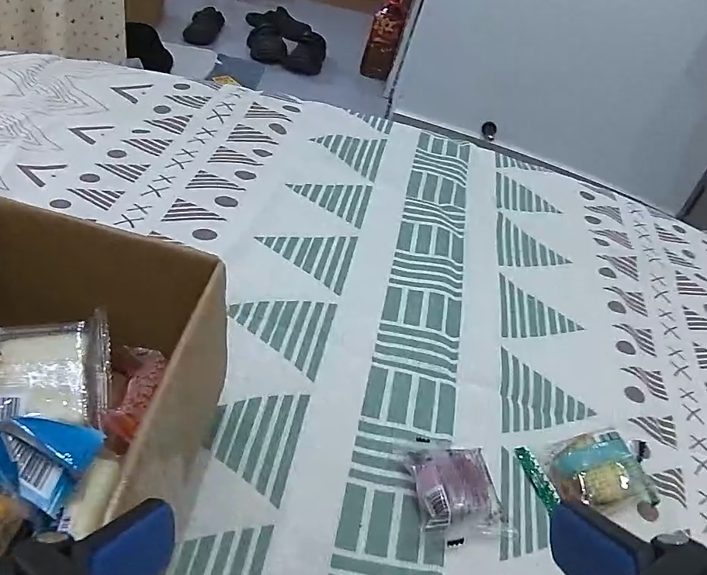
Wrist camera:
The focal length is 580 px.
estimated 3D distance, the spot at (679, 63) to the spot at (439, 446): 1.445 m.
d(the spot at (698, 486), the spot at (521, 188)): 0.324 m.
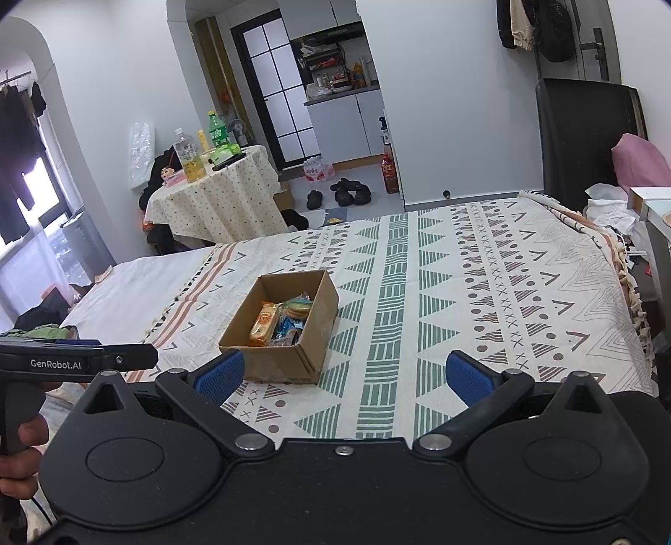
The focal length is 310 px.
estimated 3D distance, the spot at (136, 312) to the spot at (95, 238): 1.475 m.
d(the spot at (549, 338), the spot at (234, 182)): 1.106 m.
